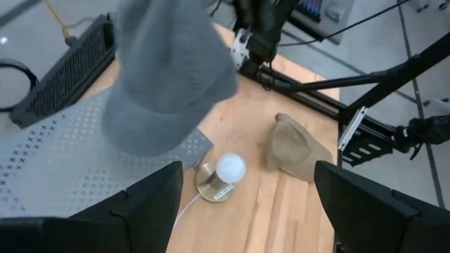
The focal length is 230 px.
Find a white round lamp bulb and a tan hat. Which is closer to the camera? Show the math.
White round lamp bulb: at (230, 169), depth ≈ 43.2 cm
Tan hat: at (294, 150), depth ≈ 60.9 cm
Comparison: 43.2 < 60.9
Closer to the camera: white round lamp bulb
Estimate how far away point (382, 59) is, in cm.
296.7
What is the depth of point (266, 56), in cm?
67.5
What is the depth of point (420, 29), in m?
3.806
